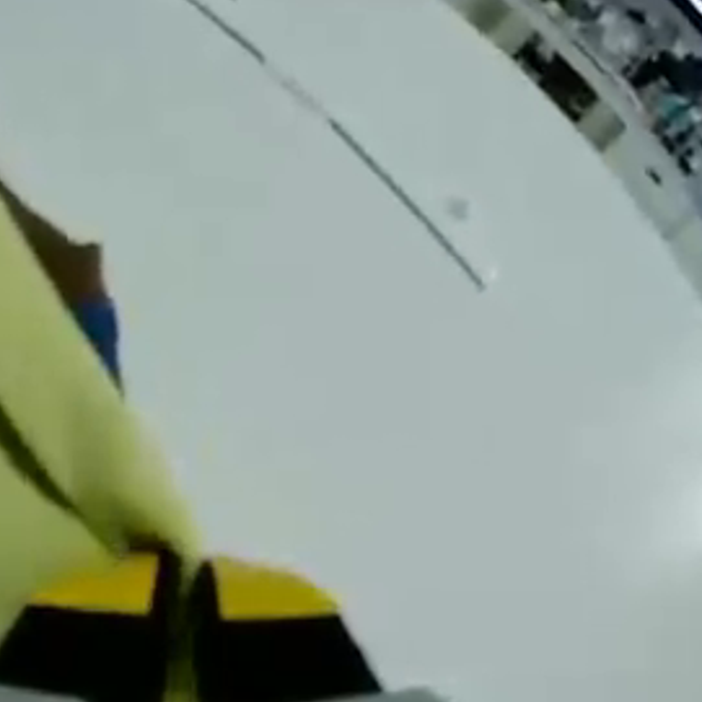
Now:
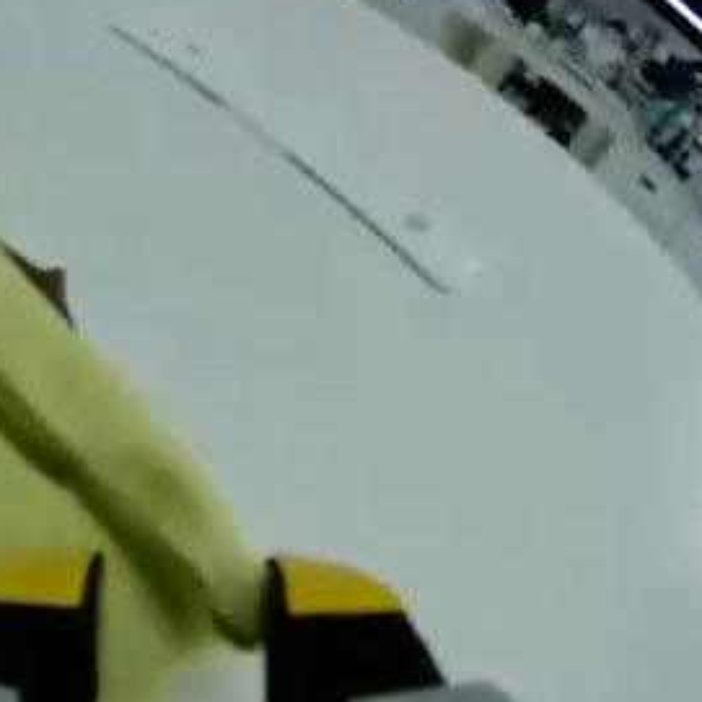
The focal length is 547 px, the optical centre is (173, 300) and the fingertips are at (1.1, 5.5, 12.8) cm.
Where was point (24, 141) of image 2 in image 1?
[48, 84]
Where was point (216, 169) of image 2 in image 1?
[256, 132]
